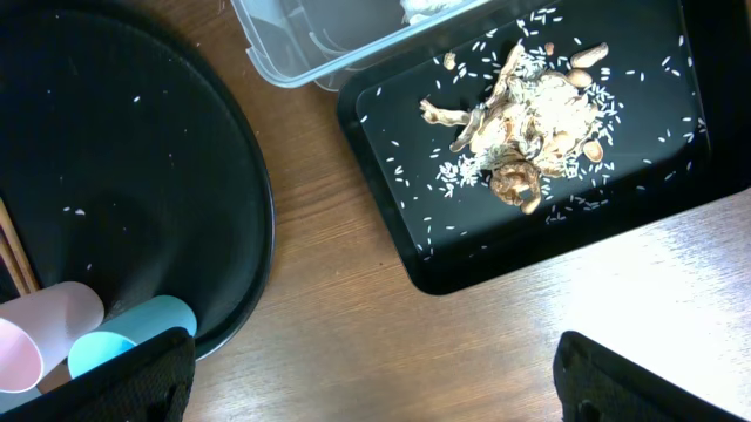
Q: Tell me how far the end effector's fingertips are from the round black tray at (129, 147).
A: Estimated at 34.4 centimeters.
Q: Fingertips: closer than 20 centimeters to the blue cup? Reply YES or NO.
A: NO
